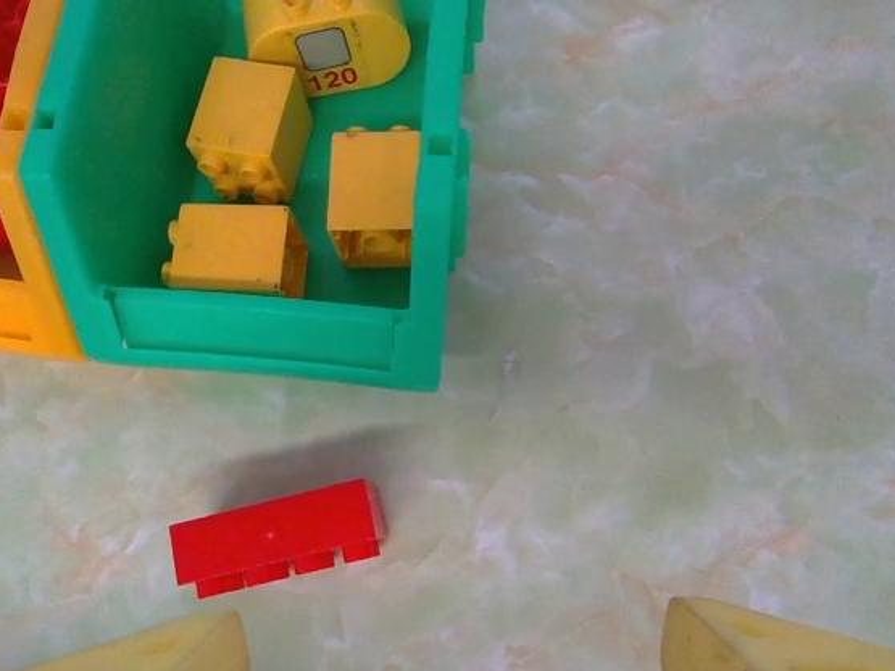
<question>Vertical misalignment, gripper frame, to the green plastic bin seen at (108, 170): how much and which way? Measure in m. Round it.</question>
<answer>Up 0.05 metres.</answer>
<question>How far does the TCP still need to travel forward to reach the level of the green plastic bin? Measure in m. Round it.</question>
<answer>About 0.14 metres.</answer>
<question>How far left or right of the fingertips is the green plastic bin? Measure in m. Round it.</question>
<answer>Left 0.11 metres.</answer>
